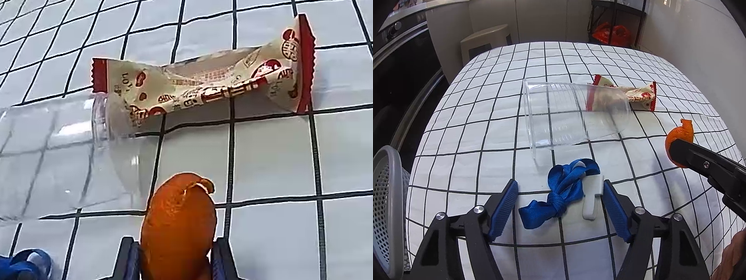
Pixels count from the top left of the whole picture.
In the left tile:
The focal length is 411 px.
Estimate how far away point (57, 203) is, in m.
0.191
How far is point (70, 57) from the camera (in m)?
0.292
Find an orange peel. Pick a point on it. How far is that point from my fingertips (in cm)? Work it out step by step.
Where the fingertips would meet: pixel (175, 272), depth ≈ 12.9 cm
Orange peel: pixel (179, 245), depth ≈ 11.3 cm
Ahead = object depth - fingertip depth = 11.3 - 12.9 = -1.6 cm
Right of the fingertips ≈ 0.1 cm
Down from the fingertips ≈ -1.2 cm
Straight-line distance = sqrt(ahead^2 + right^2 + down^2) = sqrt((-1.6)^2 + 0.1^2 + (-1.2)^2) = 2.0 cm
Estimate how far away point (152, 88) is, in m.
0.197
